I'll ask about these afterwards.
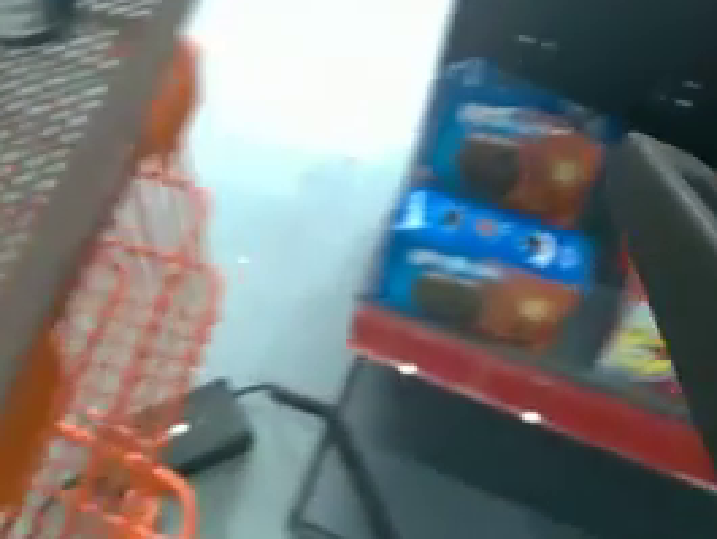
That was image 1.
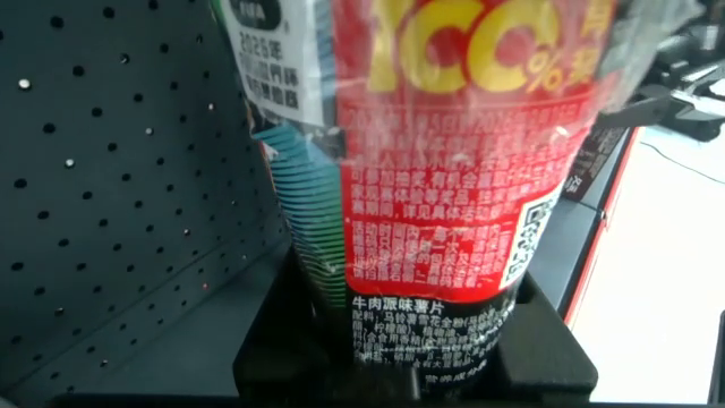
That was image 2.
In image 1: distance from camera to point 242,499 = 103.0 centimetres
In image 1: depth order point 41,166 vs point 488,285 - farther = Point 488,285
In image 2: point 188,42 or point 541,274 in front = Point 188,42
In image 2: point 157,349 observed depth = 31.8 centimetres
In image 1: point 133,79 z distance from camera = 33.6 centimetres
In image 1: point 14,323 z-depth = 27.1 centimetres
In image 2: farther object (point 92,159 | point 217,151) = Point 217,151
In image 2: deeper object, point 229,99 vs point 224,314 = Point 224,314
